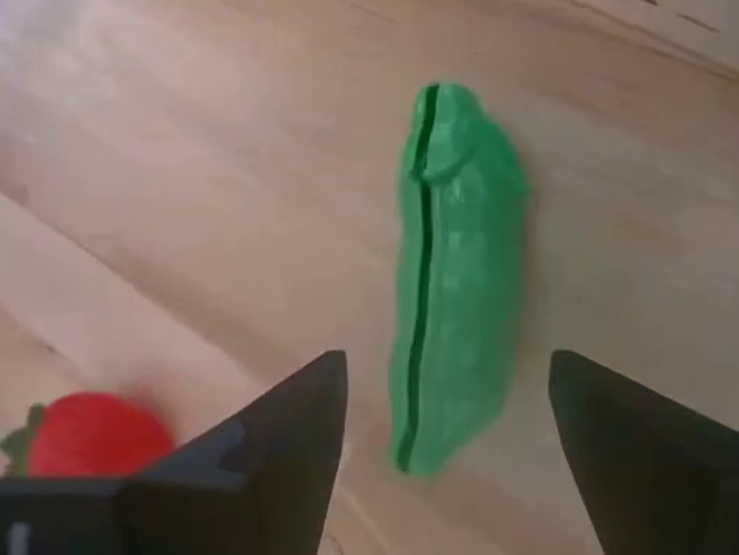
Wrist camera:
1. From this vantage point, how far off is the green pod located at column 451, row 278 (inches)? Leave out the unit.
4.8
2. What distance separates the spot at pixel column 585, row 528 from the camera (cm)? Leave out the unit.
13.6
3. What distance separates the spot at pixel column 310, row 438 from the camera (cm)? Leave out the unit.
7.7
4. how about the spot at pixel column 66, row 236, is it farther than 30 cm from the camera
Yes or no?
No.
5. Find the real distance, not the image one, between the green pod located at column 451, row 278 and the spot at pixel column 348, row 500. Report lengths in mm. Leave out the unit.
92
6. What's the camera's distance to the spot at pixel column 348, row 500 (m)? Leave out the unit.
0.168
